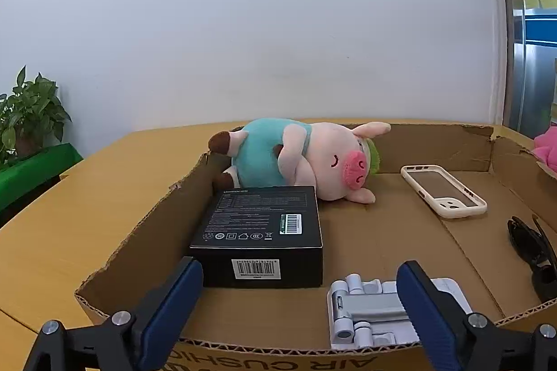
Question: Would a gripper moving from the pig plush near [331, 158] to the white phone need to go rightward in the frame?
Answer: yes

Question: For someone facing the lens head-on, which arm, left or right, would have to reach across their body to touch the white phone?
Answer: right

